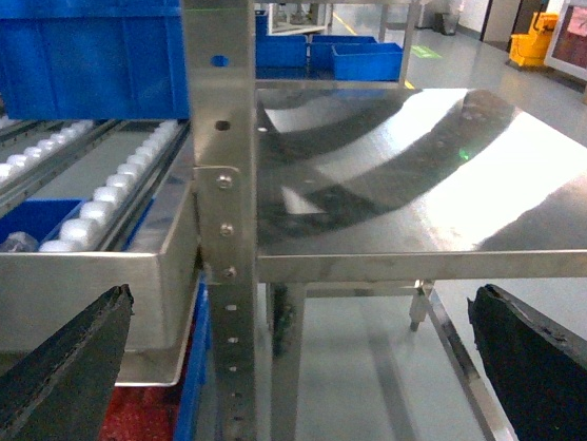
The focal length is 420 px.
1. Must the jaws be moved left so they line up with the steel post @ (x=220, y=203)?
yep
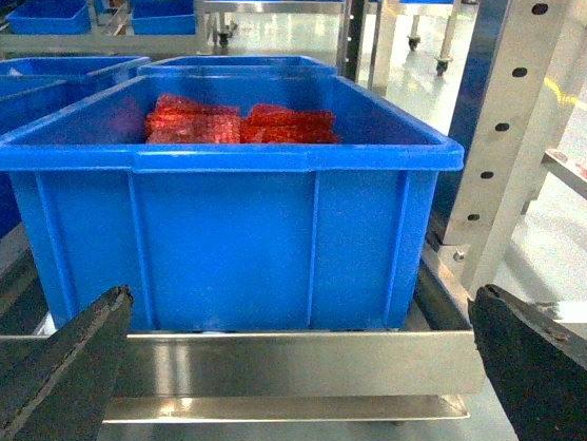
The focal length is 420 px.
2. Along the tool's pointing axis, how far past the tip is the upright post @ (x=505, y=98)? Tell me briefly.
0.291 metres.
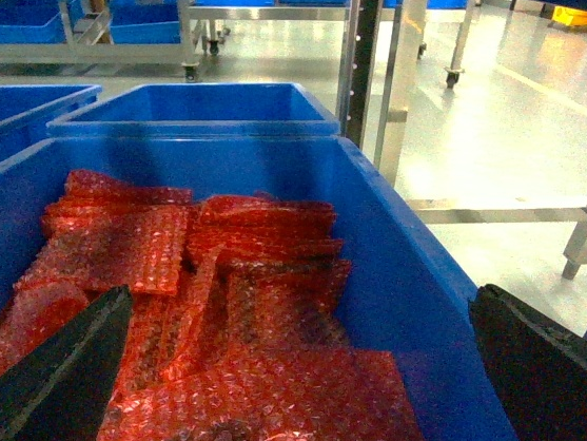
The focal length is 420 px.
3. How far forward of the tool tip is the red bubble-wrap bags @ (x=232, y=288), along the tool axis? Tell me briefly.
Looks like 0.207 metres.
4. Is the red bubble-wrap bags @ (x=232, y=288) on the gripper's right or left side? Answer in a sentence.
I'd say left.
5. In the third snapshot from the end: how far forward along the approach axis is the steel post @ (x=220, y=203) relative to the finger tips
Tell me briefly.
Around 0.236 metres to go.
